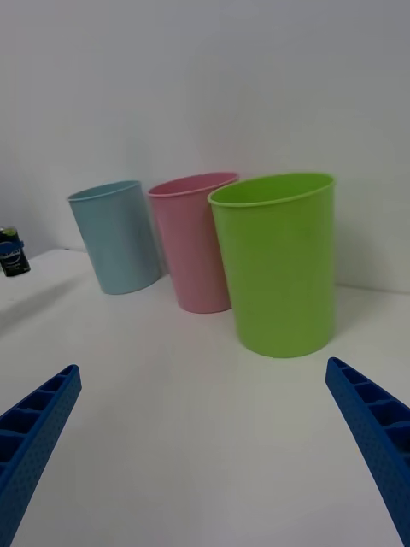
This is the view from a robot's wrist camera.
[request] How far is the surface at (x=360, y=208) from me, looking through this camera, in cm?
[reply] About 50.2cm
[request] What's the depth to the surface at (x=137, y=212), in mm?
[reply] About 705mm
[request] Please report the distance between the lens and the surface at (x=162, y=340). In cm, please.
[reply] About 55.8cm
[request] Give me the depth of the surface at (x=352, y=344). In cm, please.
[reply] About 45.4cm
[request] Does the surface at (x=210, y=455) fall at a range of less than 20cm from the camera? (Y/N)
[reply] N
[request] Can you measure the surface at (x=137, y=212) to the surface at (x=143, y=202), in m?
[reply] About 0.039m
